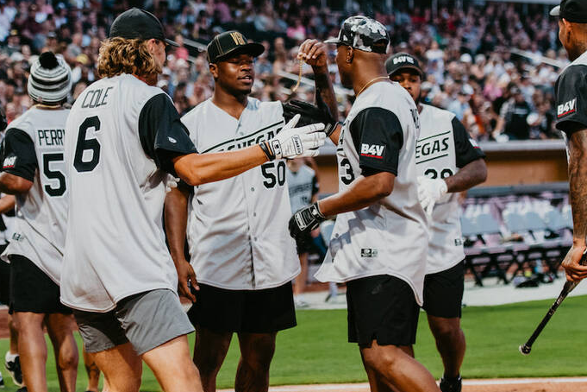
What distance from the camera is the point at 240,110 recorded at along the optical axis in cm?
620

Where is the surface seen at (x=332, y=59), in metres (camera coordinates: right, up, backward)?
(0.91, 3.18, -25.86)

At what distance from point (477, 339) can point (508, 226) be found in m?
7.26

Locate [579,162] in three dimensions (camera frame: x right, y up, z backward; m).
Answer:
(1.33, 0.15, -5.13)

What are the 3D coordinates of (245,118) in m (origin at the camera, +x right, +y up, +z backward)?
(-0.27, 0.43, -6.17)

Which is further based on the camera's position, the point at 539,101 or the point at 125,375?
the point at 539,101

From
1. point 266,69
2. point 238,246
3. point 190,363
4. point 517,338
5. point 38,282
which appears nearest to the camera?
point 190,363

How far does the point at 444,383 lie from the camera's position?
7.05 meters

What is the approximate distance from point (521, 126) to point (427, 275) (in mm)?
17153

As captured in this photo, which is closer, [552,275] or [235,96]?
[235,96]

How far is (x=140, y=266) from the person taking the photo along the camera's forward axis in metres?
4.90

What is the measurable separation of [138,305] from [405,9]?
99.1 feet

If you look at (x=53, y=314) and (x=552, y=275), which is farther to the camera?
(x=552, y=275)

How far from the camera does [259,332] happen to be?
20.0ft

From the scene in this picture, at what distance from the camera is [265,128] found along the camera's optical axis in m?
6.20

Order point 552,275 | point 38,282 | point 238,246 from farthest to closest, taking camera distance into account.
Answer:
point 552,275 → point 38,282 → point 238,246

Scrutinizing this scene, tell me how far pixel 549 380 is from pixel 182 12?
66.1 ft

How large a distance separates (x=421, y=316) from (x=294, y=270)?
28.9 ft

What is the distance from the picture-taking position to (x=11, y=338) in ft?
30.0

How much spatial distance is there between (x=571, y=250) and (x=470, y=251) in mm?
12613

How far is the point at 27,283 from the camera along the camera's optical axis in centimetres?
721

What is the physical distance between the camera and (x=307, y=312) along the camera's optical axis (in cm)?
1460

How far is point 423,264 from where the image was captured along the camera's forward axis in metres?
5.49
